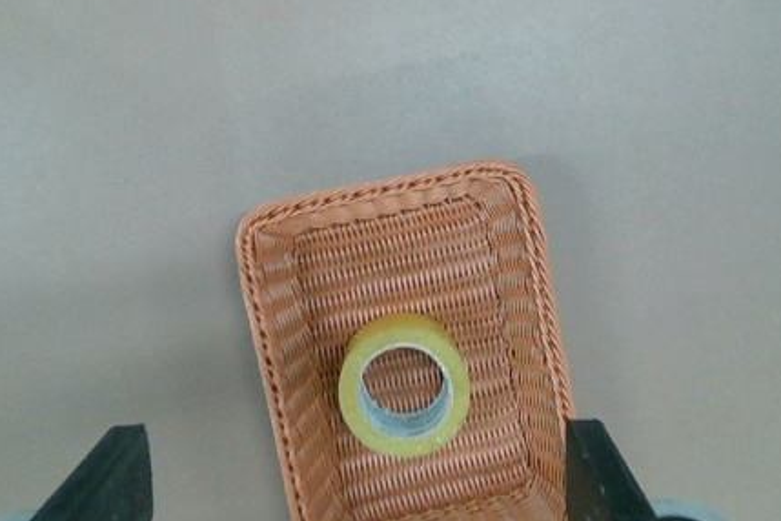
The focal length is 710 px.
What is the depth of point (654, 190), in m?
0.621
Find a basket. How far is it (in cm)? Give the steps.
Position in the image: (446, 243)
Endpoints: (270, 410), (563, 353)
Size in pixels = sqrt((563 - 270)**2 + (410 - 353)**2) = 298 px
True size ~ 24.3 cm
Depth = focal length * true size / size in pixels = 710 * 24.3 / 298 = 57.9 cm
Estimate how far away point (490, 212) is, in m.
0.604
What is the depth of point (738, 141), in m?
0.618
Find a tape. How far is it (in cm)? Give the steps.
Position in the image: (403, 434)
Endpoints: (404, 314), (404, 456)
Size in pixels = 456 - 314 = 142 px
True size ~ 11.9 cm
Depth = focal length * true size / size in pixels = 710 * 11.9 / 142 = 59.5 cm
